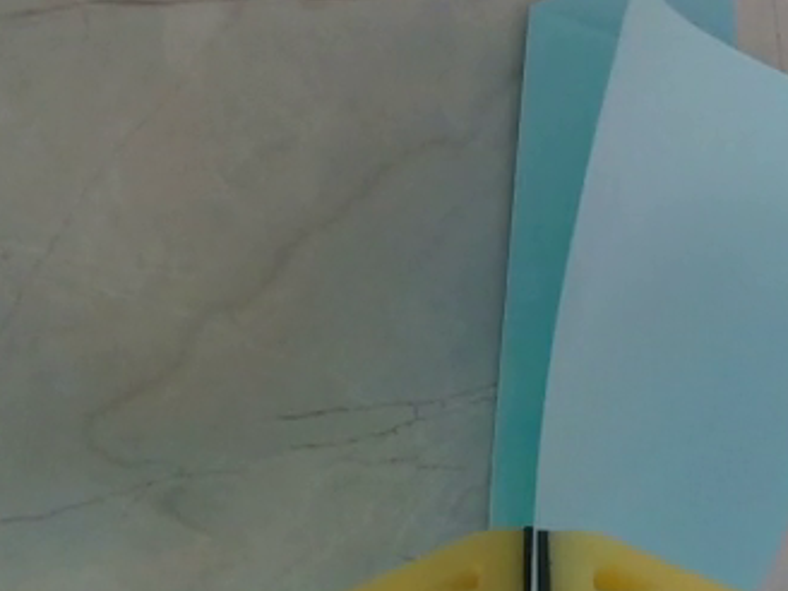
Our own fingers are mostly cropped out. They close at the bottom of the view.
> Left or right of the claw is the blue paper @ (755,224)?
right
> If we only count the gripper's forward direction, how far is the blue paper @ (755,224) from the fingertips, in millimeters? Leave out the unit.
52
